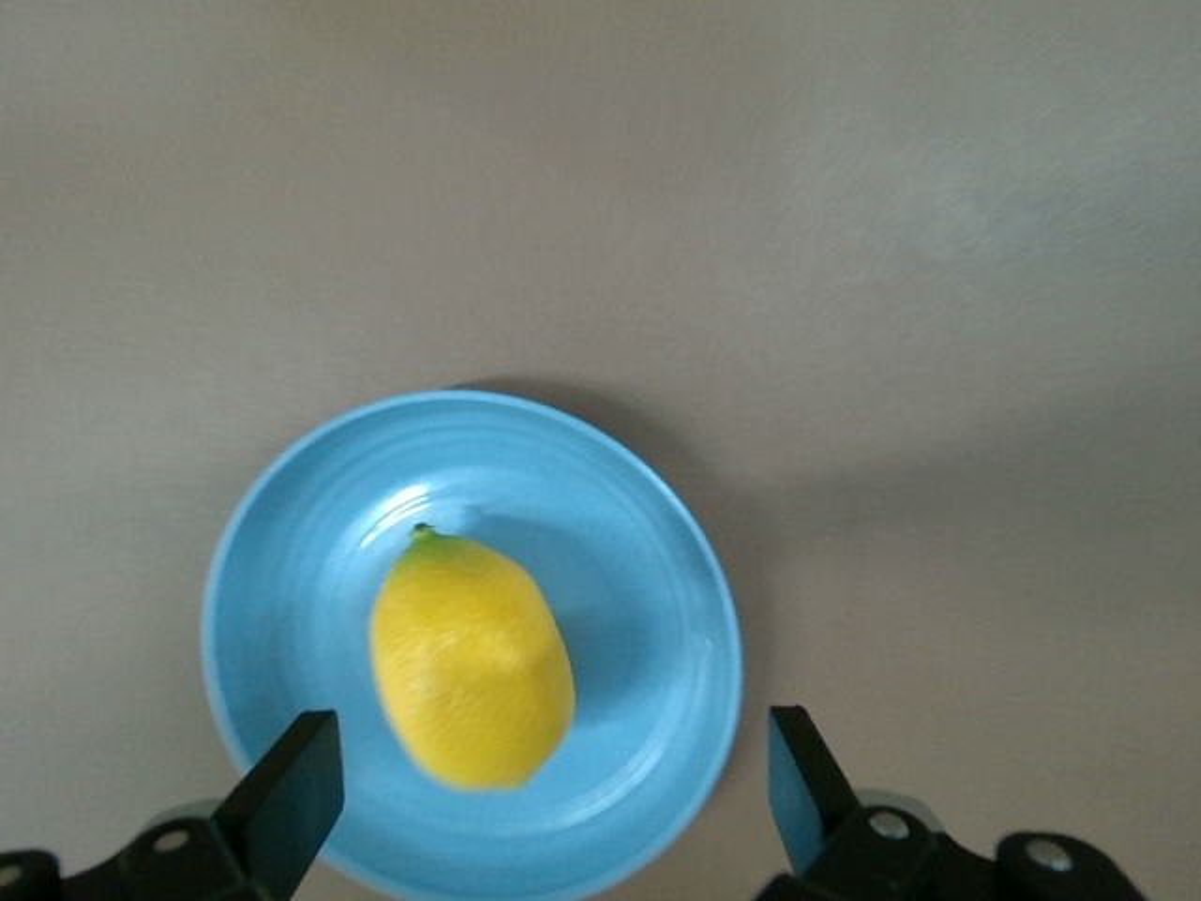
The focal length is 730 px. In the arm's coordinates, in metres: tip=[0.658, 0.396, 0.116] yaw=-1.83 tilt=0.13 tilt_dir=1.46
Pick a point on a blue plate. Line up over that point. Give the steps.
Blue plate: at (637, 543)
Spot straight below the gripper: (610, 574)
Gap right in the picture ≈ 0.010 m
Gap up in the picture ≈ 0.013 m
Picture right, in the arm's axes = (cos(yaw), sin(yaw)) = (cos(-1.83), sin(-1.83)) = (-0.256, -0.967)
Picture up, in the arm's axes = (-sin(yaw), cos(yaw)) = (0.967, -0.256)
Move = gap right * picture right + gap up * picture up = 0.010 * (-0.256, -0.967) + 0.013 * (0.967, -0.256) = (0.010, -0.013) m
New position = tip + move = (0.658, 0.396) + (0.010, -0.013) = (0.668, 0.383) m
Distance to move = sqrt(0.010^2 + (-0.013)^2) = 0.016 m
Lined up already (within 0.02 m)? 0.016 < 0.02, so yes
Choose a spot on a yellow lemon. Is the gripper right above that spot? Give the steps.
Yellow lemon: at (470, 656)
Spot straight below the gripper: (610, 574)
Gap right in the picture ≈ -0.039 m
Gap up in the picture ≈ -0.010 m
Picture right, in the arm's axes = (cos(yaw), sin(yaw)) = (cos(-1.83), sin(-1.83)) = (-0.256, -0.967)
Picture up, in the arm's axes = (-sin(yaw), cos(yaw)) = (0.967, -0.256)
Move = gap right * picture right + gap up * picture up = -0.039 * (-0.256, -0.967) + (-0.010) * (0.967, -0.256) = (0.000, 0.040) m
New position = tip + move = (0.658, 0.396) + (0.000, 0.040) = (0.658, 0.436) m
Distance to move = sqrt(0.000^2 + 0.040^2) = 0.040 m
Lined up (within 0.02 m)? 0.040 >= 0.02, so no
